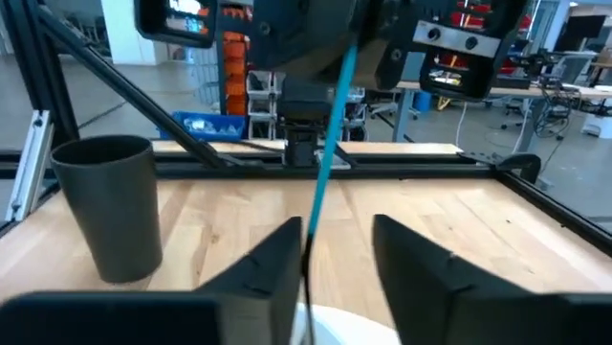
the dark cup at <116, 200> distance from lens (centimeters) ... 25.5
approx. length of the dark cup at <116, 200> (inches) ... 5.5
